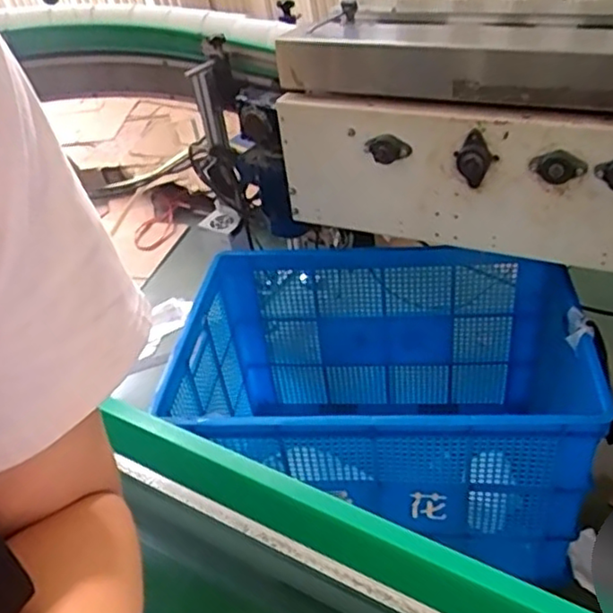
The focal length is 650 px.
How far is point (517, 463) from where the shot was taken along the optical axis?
1085mm

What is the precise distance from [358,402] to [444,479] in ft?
1.764

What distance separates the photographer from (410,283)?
145.3 cm

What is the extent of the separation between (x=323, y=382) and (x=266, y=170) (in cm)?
54.7

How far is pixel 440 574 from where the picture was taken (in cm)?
34.5

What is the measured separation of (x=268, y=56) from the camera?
4.343ft

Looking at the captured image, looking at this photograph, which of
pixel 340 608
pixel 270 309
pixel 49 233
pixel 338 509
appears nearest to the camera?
pixel 49 233

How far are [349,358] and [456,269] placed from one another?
1.158 ft

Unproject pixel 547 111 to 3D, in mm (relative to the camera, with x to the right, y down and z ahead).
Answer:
(393, -318, 1051)

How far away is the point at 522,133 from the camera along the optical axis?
106.8 cm

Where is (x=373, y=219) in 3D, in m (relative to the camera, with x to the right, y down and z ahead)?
(0.134, -0.175, 1.300)

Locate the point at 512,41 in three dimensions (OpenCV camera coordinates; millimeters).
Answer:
(469, -603, 1477)

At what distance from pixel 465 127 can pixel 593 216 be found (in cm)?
26.3

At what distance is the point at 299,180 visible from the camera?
134.4cm

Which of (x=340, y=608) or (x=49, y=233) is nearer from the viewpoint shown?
(x=49, y=233)

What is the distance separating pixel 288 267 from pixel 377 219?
28.1 centimetres

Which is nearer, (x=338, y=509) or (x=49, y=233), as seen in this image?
(x=49, y=233)

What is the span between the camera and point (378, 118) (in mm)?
1174

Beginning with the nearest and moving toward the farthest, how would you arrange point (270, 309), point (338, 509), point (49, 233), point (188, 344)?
point (49, 233)
point (338, 509)
point (188, 344)
point (270, 309)

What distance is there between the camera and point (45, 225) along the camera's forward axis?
0.245 m

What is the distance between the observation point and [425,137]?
3.703 ft

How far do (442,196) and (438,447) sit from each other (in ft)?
1.497

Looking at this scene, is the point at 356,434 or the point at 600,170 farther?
the point at 356,434
